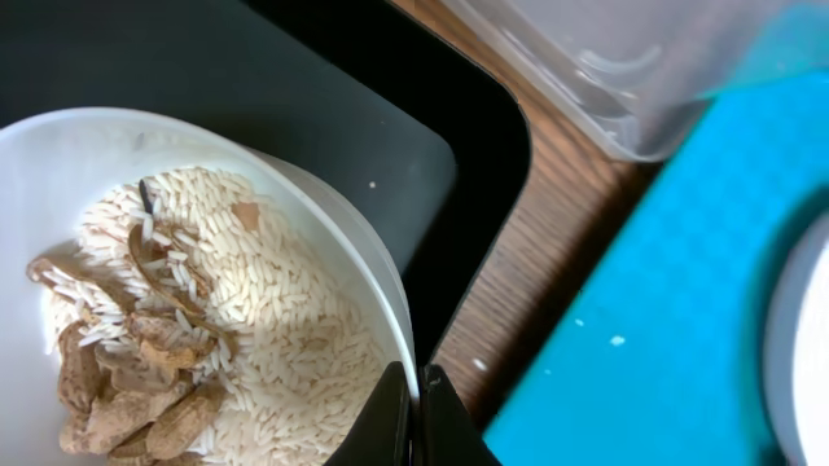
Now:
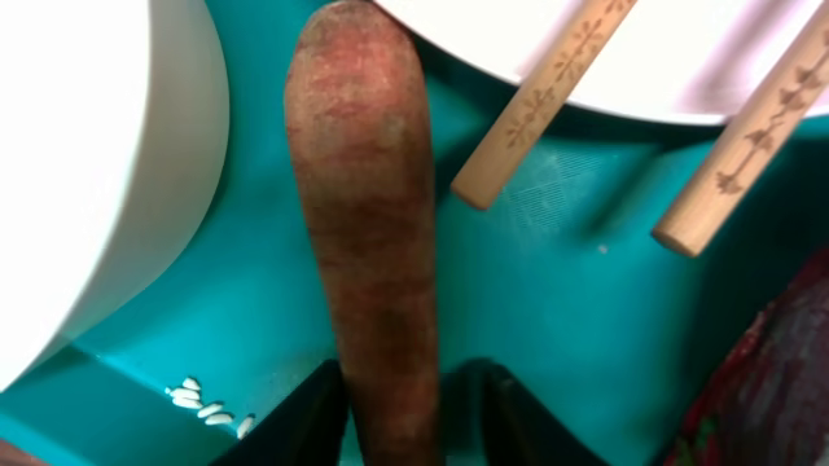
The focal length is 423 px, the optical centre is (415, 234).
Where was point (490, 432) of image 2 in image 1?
on the gripper
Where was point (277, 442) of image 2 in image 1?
on the gripper
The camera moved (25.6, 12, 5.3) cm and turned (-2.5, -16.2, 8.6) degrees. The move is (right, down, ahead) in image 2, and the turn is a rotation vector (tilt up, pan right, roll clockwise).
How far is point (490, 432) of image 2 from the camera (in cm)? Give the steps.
In image 1: it moves with the camera, so can't triangulate
Estimated depth ≈ 8.9 cm
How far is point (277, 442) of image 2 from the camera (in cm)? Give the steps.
In image 1: it moves with the camera, so can't triangulate
Estimated depth ≈ 6.0 cm
